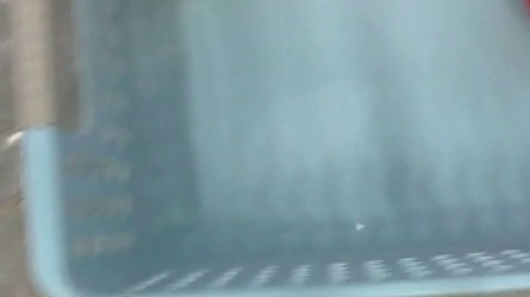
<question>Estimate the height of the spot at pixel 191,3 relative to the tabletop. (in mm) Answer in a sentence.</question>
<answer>Its height is 0 mm.</answer>
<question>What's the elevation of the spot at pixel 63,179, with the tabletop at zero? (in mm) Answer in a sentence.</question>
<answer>Its height is 77 mm.</answer>
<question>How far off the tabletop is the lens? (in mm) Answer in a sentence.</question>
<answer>It's 319 mm up.</answer>
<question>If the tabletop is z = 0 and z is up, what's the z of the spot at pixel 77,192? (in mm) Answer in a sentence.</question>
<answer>Its height is 70 mm.</answer>
